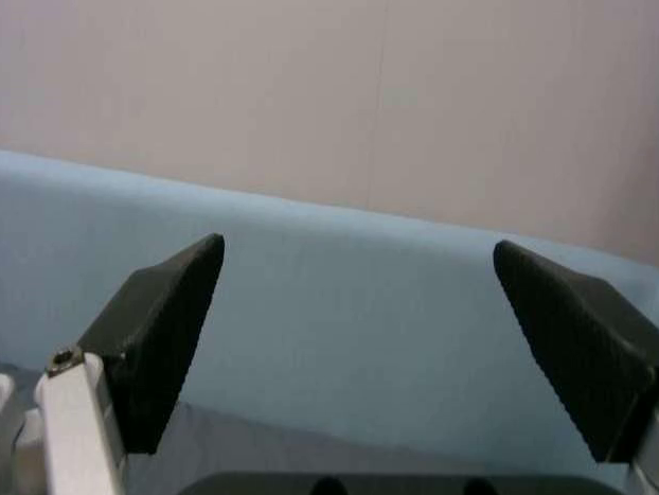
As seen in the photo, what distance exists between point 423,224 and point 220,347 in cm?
50.3

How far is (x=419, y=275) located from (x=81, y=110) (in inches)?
34.95

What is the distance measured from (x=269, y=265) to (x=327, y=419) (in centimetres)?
29.2

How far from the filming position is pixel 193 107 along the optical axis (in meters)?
0.855

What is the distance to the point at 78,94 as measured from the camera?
2.835 feet

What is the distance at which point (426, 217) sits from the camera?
0.864 meters

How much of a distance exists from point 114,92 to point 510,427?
111.3cm

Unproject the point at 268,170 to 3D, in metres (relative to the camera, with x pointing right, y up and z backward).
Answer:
(-0.154, 0.146, -0.869)

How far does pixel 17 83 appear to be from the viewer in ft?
2.844

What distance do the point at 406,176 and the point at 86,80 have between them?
2.687 feet

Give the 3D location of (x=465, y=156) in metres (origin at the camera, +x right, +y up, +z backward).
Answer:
(0.330, 0.166, -0.836)

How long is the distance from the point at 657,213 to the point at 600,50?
33.1cm

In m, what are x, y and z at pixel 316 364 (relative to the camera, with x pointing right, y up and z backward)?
(-0.030, -0.195, -0.770)

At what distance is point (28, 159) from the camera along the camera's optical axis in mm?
809

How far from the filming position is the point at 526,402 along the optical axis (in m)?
0.751

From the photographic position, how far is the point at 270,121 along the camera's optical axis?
0.850 meters

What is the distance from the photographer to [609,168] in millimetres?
820

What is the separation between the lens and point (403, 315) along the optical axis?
75.1 cm
